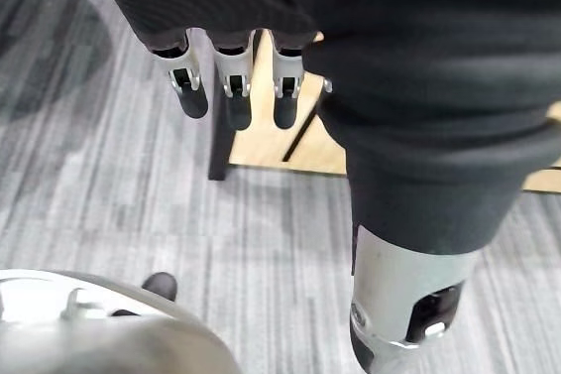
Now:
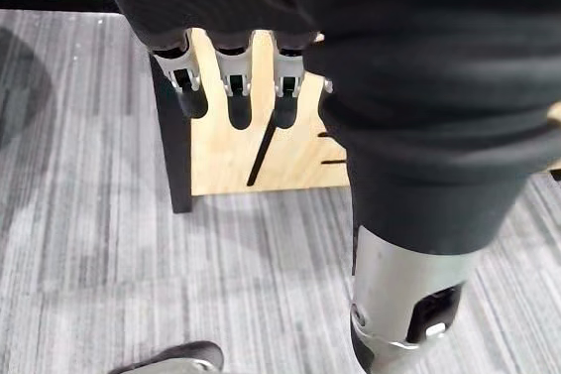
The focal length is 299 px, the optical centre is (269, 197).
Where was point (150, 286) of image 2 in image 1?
[178, 240]
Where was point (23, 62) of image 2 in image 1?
[89, 21]
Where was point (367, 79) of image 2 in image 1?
on the gripper
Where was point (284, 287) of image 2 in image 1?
[302, 263]
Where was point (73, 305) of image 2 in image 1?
[109, 245]
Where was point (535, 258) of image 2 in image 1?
[552, 279]
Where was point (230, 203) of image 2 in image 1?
[261, 178]
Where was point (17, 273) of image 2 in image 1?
[63, 209]
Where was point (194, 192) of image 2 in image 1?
[232, 161]
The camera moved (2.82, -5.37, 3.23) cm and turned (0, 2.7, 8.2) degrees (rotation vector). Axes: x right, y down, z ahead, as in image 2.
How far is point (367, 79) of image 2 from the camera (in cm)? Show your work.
Same point in image 1: it moves with the camera, so can't triangulate
Depth by eye ≈ 5.9 cm
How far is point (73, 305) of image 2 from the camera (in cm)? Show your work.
Same point in image 1: (109, 245)
Lens distortion: small
Corrected for the turn = (109, 245) rotated by (0, -2.7, -8.2) degrees = (99, 270)
Disparity in y = 270 - 305 = -35 px
Pixels from centre = 270 - 197 = 73 px
Depth = (focal length * move down - pixels from centre * move ahead) / disparity = (299 * (-5.37) - 73 * 3.23) / (-35) = (-1605.63 - 235.79) / (-35) = -1841.42 / (-35) = 52.6 cm
